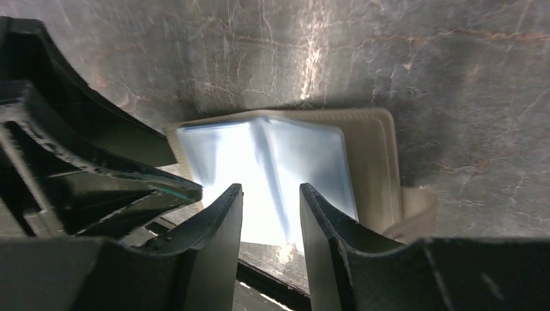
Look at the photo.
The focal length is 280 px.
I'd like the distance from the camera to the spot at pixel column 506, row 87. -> 4 in
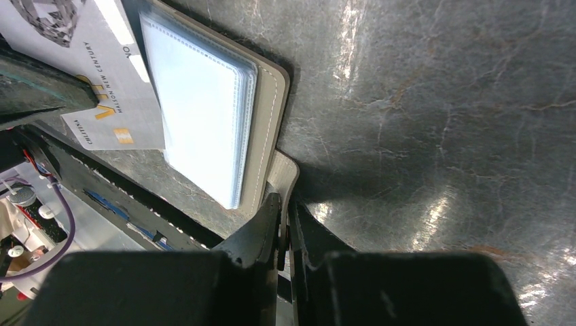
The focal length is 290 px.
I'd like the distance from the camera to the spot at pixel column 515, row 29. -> 3 in
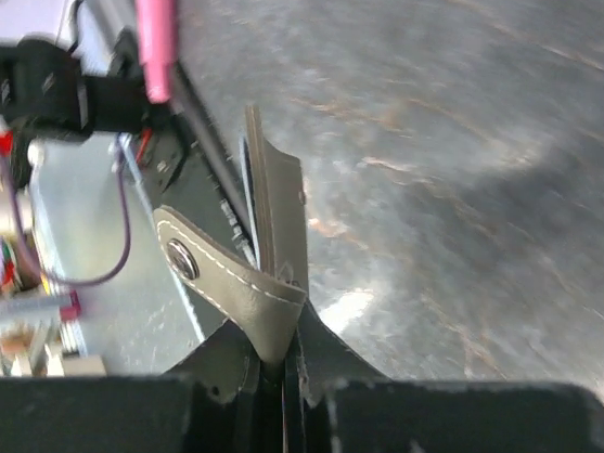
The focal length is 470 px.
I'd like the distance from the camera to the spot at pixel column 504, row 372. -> 10 in
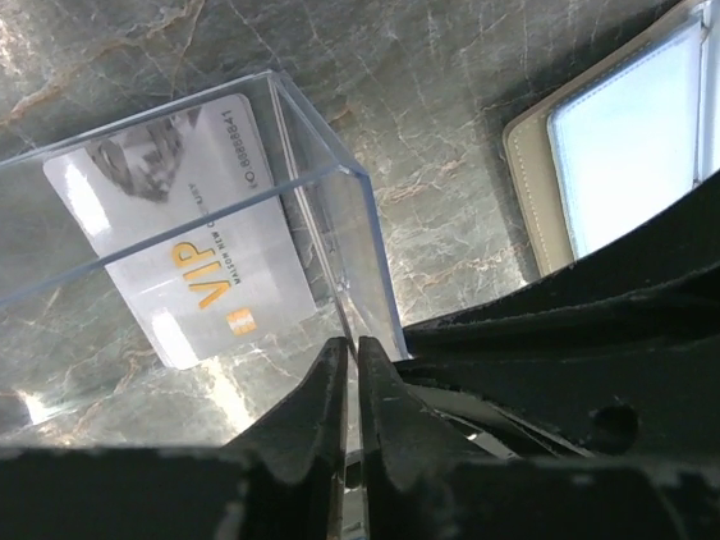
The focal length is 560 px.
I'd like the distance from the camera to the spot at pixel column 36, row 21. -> 5 in
